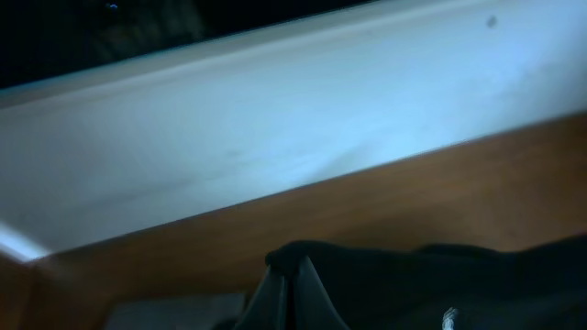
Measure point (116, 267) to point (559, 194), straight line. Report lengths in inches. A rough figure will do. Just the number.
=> 40
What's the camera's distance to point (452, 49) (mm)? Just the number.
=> 558
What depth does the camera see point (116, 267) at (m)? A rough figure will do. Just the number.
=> 0.67
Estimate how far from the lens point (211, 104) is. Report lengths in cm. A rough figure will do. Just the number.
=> 52
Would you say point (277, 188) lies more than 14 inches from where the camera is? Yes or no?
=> Yes.
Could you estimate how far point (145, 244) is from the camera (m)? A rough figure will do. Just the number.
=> 0.70
